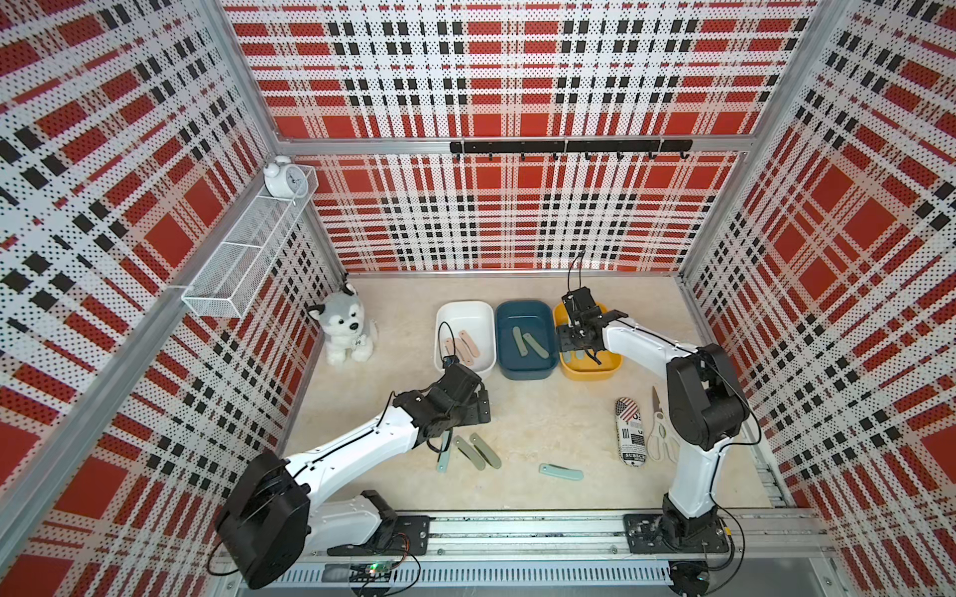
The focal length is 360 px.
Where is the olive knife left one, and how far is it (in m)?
(476, 459), 0.852 m
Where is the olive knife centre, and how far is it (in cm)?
(517, 332), 107.6 cm
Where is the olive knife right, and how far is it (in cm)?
(543, 352), 103.0 cm
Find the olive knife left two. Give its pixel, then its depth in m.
(495, 461), 0.845 m
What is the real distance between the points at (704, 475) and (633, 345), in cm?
22.9
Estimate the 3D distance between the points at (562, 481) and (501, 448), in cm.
15.6
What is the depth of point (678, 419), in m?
0.543
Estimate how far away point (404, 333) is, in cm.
109.3
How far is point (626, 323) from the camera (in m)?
0.668
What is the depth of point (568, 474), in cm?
83.3
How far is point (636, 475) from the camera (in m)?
0.835
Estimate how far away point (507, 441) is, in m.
0.881
